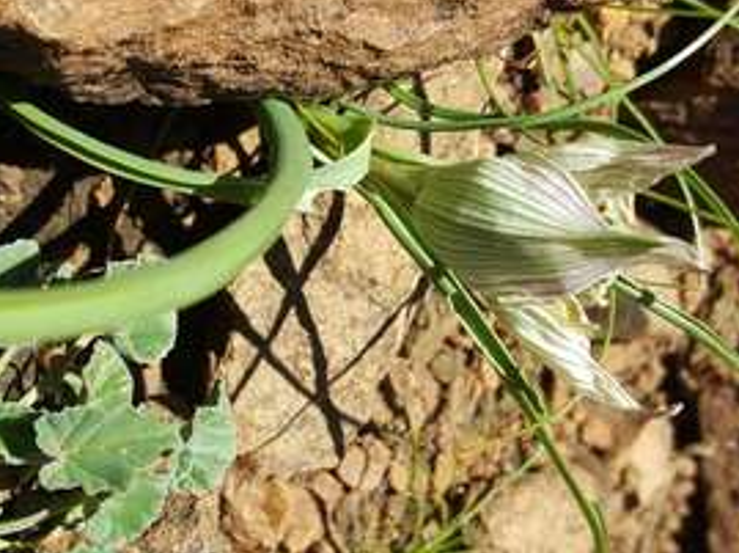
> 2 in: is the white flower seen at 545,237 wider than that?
nope
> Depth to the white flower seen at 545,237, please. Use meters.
approx. 0.268 m
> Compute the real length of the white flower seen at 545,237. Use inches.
approx. 1.6 in
